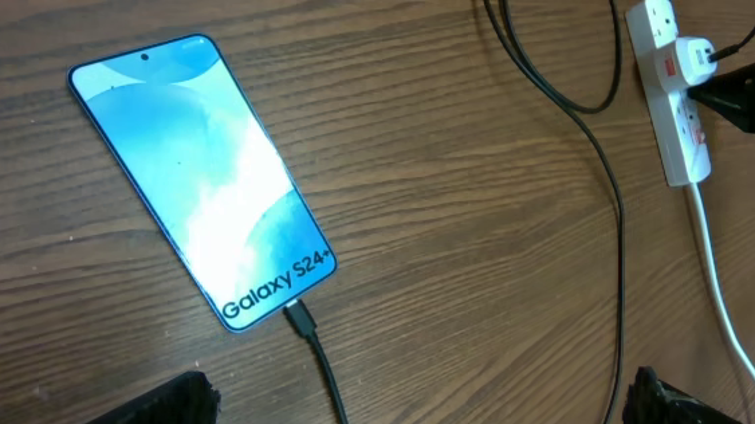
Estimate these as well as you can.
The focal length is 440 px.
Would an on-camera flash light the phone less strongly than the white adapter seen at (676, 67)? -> no
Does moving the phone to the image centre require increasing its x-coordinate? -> yes
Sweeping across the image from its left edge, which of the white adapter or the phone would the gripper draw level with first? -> the phone
